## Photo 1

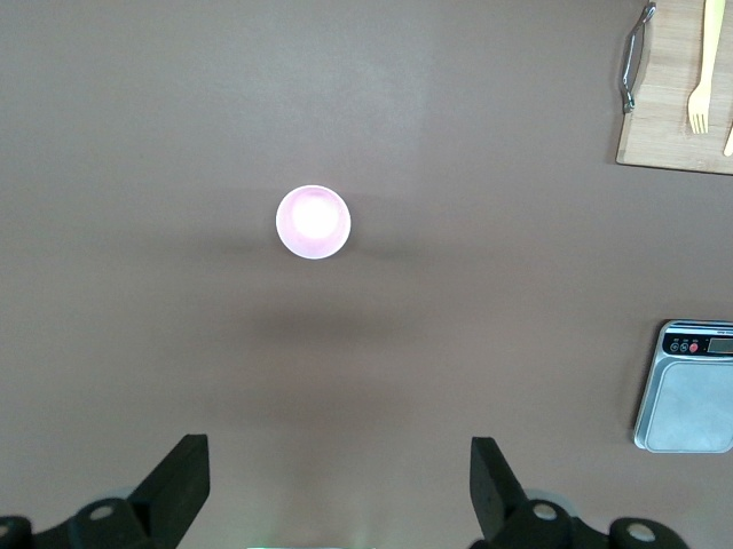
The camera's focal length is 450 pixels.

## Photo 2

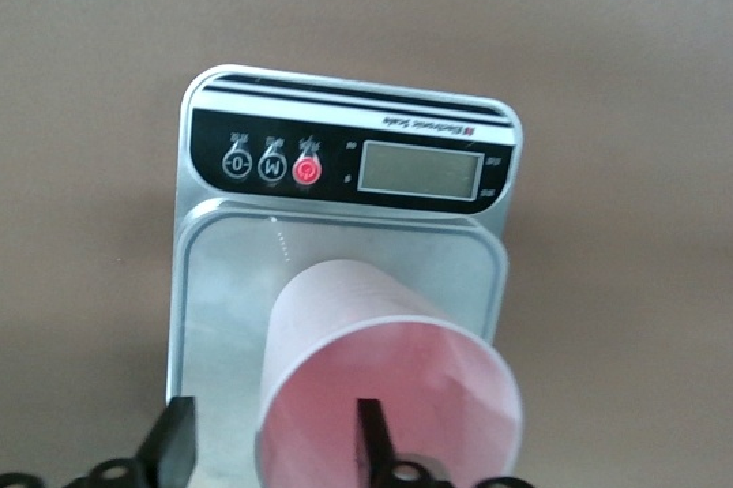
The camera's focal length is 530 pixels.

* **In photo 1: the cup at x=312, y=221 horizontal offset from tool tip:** 0.052 m to the left
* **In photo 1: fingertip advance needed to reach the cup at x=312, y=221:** 0.330 m
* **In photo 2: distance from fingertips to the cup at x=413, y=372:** 0.081 m
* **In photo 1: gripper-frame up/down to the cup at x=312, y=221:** 0.097 m up
